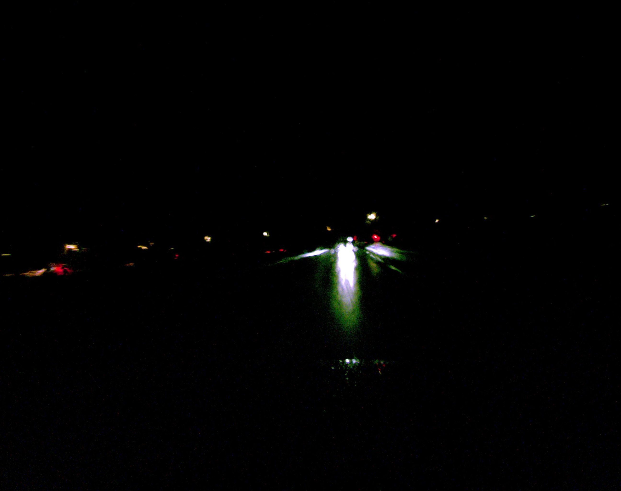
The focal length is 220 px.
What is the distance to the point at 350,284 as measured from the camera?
9.16 metres

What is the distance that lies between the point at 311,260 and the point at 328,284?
1356cm

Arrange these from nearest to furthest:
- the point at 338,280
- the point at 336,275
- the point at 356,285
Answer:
the point at 356,285 < the point at 338,280 < the point at 336,275

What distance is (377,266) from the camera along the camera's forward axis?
49.3 feet

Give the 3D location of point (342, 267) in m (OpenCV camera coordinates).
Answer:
(2.11, 1.38, 15.05)

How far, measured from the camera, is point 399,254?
1248 centimetres

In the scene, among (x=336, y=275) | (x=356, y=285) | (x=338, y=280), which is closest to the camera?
(x=356, y=285)

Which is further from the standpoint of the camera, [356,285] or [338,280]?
[338,280]

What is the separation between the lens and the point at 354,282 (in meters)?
9.48

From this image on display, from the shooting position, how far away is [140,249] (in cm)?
5590

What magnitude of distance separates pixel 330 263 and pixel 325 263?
1015 mm

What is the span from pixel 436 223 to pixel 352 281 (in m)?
81.8

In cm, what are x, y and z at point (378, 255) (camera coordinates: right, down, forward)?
(712, 82, 2330)

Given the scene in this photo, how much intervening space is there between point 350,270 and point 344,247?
34.8 metres

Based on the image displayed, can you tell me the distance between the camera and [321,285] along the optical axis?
9.08 metres

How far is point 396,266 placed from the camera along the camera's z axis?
43.0 feet

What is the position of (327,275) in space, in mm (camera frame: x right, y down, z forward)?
(825, 1474, 11559)

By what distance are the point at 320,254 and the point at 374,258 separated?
8235 millimetres

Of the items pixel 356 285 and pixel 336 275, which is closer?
pixel 356 285

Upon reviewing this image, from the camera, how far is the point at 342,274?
12200 mm

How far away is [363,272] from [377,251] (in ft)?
38.3

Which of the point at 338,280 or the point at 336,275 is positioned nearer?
the point at 338,280

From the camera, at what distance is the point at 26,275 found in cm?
6093
